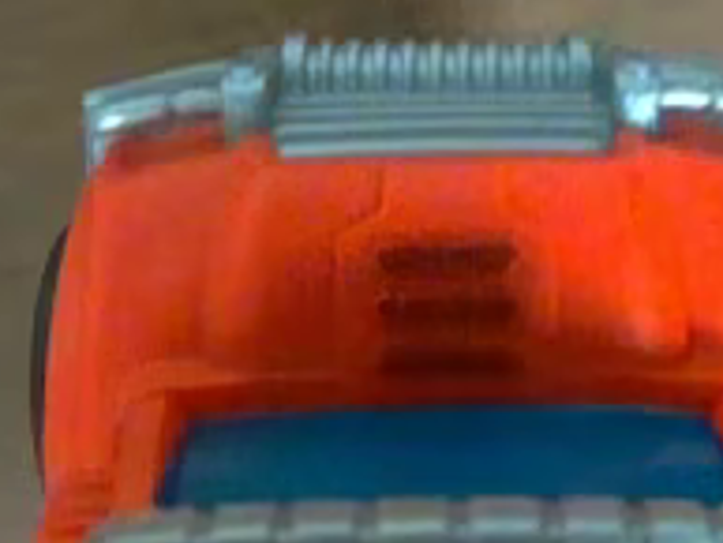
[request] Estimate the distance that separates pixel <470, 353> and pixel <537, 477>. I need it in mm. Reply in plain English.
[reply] Pixel <470, 353> and pixel <537, 477> sit about 10 mm from each other.
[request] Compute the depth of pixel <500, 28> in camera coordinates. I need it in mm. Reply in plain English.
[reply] Relative to the camera, pixel <500, 28> sits at a depth of 147 mm.
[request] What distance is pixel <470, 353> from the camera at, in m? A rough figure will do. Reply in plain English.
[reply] From the lens, pixel <470, 353> is about 0.07 m away.
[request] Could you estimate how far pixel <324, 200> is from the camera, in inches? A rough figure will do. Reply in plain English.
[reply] Along the camera's viewing axis, pixel <324, 200> is 3 in out.
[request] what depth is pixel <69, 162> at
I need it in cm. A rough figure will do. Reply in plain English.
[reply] In this image, the depth of pixel <69, 162> is roughly 15 cm.
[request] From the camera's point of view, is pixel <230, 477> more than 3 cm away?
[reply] Yep
